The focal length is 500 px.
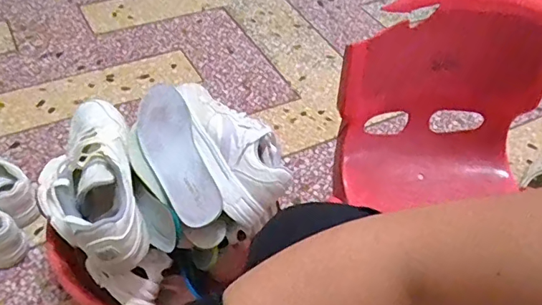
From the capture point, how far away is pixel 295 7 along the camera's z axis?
152.4 cm

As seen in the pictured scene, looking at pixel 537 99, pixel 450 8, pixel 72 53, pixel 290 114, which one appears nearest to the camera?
pixel 450 8

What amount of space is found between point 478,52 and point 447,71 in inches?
1.77

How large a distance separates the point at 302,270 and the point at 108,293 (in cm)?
51.4

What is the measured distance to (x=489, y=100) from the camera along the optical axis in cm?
69.3

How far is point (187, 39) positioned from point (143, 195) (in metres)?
0.783

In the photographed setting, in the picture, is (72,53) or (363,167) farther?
(72,53)

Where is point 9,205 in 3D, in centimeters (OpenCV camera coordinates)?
(-46.0, 9.3, 88.6)

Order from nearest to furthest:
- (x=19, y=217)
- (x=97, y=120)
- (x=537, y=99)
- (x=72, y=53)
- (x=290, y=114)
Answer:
(x=537, y=99) < (x=97, y=120) < (x=19, y=217) < (x=290, y=114) < (x=72, y=53)

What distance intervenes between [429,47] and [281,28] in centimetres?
85.0

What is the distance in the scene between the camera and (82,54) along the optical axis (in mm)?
1330

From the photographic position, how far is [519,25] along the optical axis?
0.618 metres

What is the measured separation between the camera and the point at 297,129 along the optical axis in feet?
3.846

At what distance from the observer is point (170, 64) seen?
130.8 centimetres

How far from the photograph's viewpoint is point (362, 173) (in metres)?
0.718

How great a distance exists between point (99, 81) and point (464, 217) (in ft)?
3.762

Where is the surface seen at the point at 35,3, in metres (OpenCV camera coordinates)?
(-0.702, -0.445, 1.498)

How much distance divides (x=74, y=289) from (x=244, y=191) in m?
0.288

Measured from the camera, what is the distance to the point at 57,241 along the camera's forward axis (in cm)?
75.2

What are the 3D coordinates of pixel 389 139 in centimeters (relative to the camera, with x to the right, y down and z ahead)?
(17.3, -1.9, 73.4)

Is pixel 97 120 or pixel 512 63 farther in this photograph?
pixel 97 120

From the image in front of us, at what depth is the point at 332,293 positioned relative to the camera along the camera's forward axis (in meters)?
0.274

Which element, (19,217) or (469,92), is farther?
(19,217)
